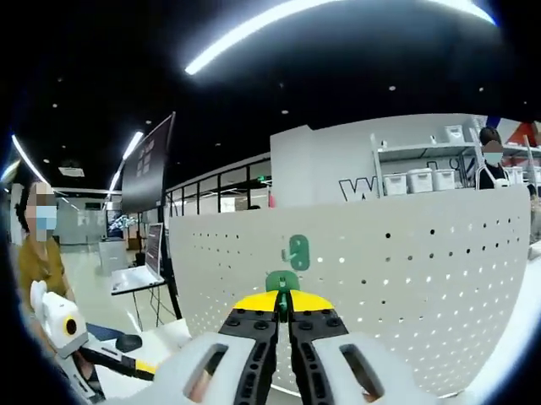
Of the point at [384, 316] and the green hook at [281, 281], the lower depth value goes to the green hook at [281, 281].
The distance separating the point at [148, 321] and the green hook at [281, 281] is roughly 225.2 cm.
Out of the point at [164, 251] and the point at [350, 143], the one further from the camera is the point at [350, 143].
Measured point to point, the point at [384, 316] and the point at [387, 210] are 12.5 cm apart.
